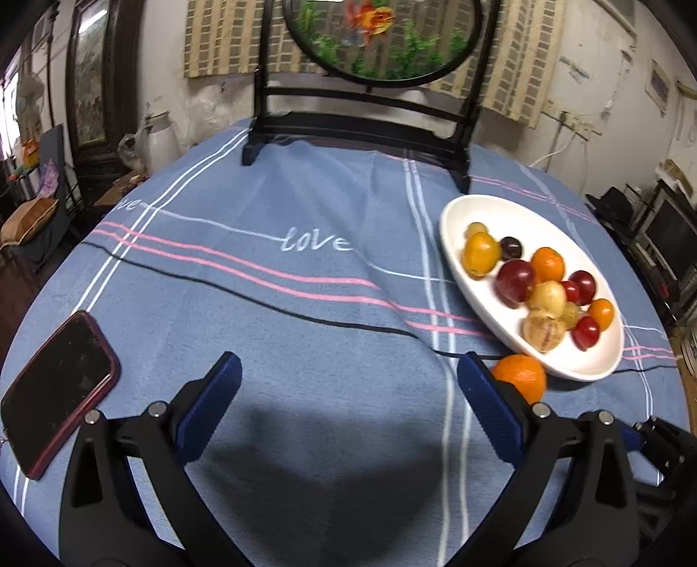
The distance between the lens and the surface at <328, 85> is 80.5 centimeters.
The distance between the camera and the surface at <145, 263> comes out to 18.9 centimeters.
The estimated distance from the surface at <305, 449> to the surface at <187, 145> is 136.5 centimeters.
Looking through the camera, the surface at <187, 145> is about 100.2 centimeters away.
